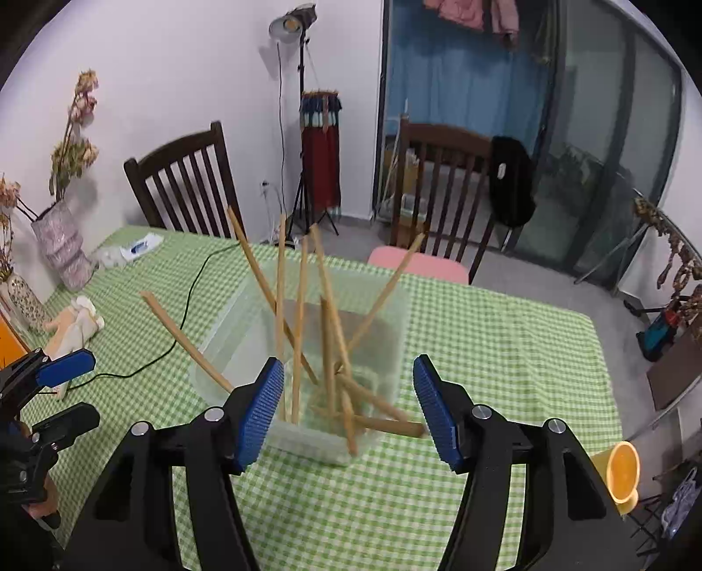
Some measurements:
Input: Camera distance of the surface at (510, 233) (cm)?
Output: Close to 173.6 cm.
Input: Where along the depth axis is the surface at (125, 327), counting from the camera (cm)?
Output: 39.2 cm or so.
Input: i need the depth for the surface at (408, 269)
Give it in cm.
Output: Estimated at 91.7 cm.
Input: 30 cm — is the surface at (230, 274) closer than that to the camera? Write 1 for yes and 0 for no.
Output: 0
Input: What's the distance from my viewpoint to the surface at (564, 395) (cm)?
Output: I'd say 31.3 cm.
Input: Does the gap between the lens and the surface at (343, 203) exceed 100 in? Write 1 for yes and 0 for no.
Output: 0
